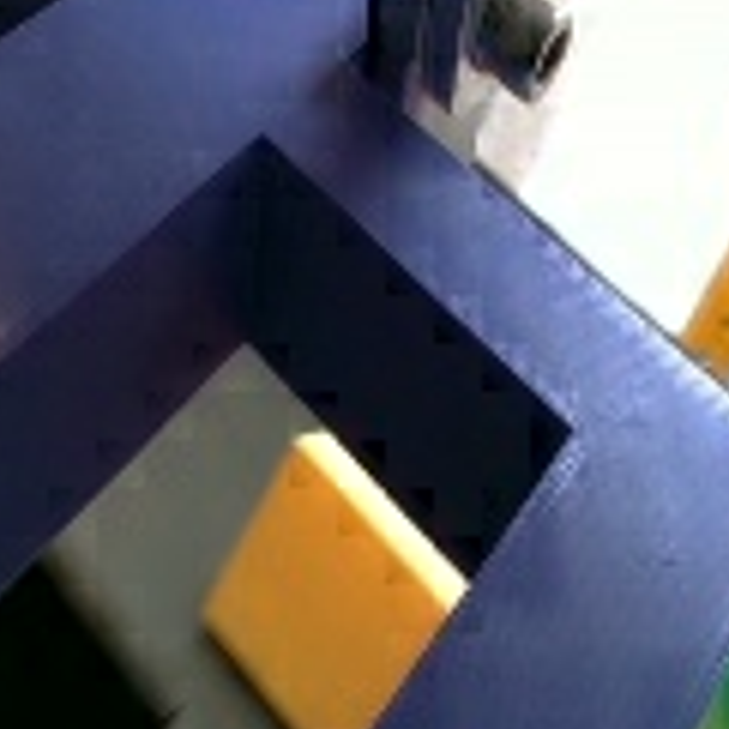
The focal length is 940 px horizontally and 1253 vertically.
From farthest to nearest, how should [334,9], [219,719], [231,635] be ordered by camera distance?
[231,635] > [219,719] > [334,9]

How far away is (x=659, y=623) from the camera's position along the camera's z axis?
0.293 ft

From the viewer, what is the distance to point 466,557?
0.11 metres

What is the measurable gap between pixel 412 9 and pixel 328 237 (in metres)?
0.02

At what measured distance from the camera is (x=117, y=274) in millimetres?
98

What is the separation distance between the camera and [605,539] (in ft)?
0.30

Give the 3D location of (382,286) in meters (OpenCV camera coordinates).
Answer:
(0.002, -0.007, 0.105)

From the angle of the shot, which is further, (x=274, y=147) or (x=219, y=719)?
(x=219, y=719)

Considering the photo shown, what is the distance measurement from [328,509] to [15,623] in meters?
0.13

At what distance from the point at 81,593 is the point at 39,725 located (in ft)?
0.06

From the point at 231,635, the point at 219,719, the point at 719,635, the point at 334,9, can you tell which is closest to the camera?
the point at 719,635

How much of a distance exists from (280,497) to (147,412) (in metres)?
0.16

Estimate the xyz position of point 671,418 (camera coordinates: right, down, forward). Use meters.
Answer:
(0.031, 0.004, 0.099)

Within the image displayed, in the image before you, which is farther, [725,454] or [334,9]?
[334,9]

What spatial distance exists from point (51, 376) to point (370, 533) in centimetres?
17.5

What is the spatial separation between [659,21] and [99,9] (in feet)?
1.93

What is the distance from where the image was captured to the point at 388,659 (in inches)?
10.36

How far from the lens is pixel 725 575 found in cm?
9.2

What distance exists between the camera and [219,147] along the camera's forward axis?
0.11 metres

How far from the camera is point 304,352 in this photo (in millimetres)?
117

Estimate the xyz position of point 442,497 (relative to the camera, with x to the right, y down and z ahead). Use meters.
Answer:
(0.009, 0.011, 0.111)

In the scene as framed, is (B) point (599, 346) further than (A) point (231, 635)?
No

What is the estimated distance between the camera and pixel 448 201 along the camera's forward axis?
0.353ft
